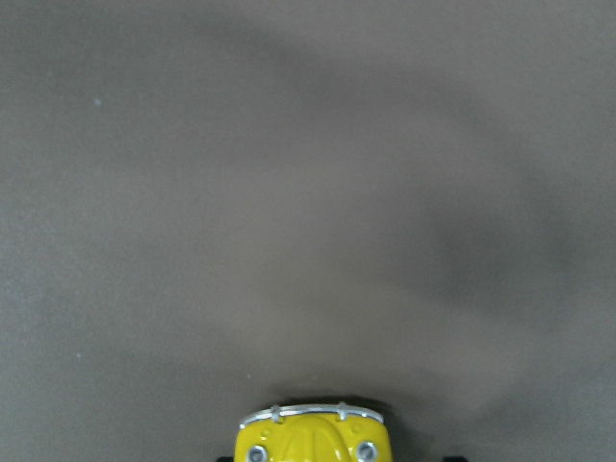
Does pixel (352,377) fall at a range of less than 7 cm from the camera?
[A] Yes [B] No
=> [B] No
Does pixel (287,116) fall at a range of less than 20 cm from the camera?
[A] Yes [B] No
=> [A] Yes
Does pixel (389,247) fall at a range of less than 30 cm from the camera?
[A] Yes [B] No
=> [A] Yes
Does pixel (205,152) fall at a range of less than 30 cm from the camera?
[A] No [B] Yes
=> [B] Yes
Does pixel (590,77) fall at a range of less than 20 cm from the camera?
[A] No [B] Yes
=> [B] Yes
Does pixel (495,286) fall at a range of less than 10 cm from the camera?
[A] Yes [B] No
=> [B] No
